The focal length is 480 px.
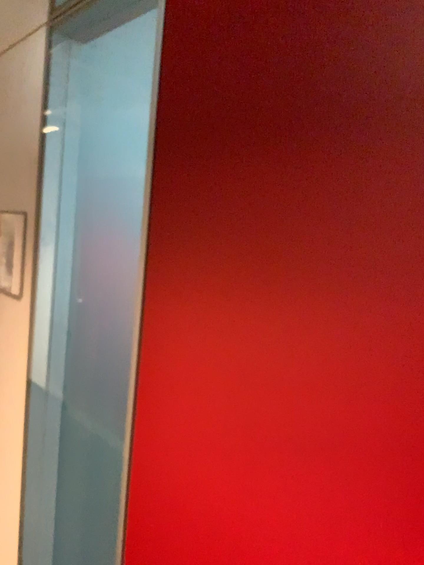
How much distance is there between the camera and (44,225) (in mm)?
1150

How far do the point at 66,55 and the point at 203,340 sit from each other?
82 cm

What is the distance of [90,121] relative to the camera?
1.17 meters

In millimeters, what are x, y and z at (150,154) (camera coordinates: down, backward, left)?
(-204, -801, 102)

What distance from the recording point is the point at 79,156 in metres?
1.19

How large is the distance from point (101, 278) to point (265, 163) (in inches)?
25.6

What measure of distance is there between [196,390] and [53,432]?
2.18 feet

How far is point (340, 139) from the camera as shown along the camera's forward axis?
1.75ft

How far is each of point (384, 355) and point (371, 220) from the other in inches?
5.5

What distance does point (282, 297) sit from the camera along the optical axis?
23.3 inches

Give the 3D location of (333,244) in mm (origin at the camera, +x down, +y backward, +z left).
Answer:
(-35, -538, -138)

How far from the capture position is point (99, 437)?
3.76ft

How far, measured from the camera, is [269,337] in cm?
61

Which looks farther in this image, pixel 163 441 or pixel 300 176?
pixel 163 441

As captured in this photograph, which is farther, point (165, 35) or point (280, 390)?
point (165, 35)

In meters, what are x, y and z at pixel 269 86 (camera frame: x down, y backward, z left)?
(-0.24, -0.61, -0.07)

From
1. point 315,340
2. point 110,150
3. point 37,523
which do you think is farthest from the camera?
point 37,523

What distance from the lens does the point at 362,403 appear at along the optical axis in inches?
20.0

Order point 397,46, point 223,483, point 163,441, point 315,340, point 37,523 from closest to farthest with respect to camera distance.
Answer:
point 397,46
point 315,340
point 223,483
point 163,441
point 37,523

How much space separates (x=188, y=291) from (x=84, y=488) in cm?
75

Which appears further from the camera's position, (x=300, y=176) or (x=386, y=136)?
(x=300, y=176)

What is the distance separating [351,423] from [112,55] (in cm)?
97

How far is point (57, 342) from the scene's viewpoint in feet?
3.92
